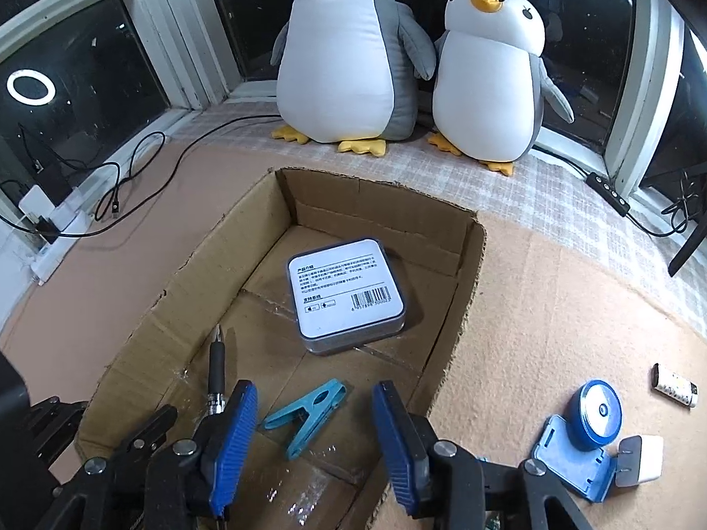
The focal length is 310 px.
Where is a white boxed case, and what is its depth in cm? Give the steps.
Position in the image: (345, 293)
Opposite edges: (294, 310), (397, 281)
Size in the image = √((397 − 294)² + (310 − 281)²) = 107 px
Real size ≈ 6.8 cm
Distance from the camera = focal length × real size ÷ size in the image = 310 × 6.8 ÷ 107 = 19.7 cm
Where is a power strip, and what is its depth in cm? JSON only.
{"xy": [57, 254], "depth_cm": 34.3}
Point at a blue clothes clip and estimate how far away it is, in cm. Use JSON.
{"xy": [311, 420], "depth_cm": 17.5}
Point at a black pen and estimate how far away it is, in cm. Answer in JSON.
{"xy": [216, 366], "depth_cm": 20.4}
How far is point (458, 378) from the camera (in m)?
0.187
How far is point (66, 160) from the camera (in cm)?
36.4
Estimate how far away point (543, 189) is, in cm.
25.8
